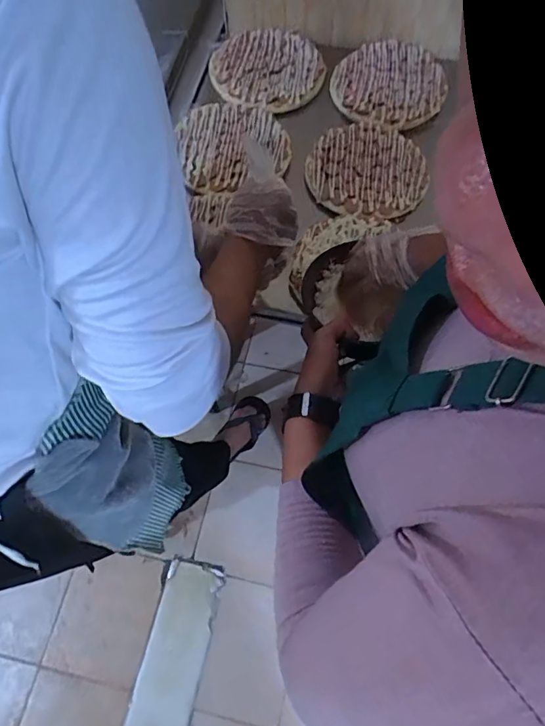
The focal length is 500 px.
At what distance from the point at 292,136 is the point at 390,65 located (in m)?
0.255

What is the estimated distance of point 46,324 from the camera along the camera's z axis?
0.360 metres

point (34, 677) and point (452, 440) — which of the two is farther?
point (34, 677)

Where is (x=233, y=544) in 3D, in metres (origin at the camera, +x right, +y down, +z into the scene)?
(-0.107, 0.498, 1.361)

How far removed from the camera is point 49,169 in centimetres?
25.1

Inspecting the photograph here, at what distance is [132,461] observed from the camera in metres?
0.581

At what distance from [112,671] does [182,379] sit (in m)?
1.239

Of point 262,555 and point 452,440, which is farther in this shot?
point 262,555

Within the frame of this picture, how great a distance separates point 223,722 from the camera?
1.210 m

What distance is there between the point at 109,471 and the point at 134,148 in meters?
0.350

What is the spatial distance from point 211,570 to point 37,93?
1295 millimetres

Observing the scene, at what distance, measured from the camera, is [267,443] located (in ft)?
4.738

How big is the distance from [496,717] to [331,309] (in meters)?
0.475

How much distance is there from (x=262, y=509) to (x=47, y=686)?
0.681 meters

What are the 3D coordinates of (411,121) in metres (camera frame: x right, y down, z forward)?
(0.242, -0.421, 0.866)

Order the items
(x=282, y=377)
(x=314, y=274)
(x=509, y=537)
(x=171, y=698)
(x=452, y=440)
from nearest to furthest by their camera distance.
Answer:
(x=509, y=537) < (x=452, y=440) < (x=314, y=274) < (x=171, y=698) < (x=282, y=377)

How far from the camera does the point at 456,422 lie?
23.0cm

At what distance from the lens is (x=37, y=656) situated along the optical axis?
1.248 metres

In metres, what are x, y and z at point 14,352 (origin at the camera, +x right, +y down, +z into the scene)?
(-0.184, -0.007, 0.353)

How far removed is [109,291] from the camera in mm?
303

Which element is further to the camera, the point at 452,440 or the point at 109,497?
the point at 109,497

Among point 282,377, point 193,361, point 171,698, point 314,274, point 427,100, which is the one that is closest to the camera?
point 193,361

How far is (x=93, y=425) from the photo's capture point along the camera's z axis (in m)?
0.479
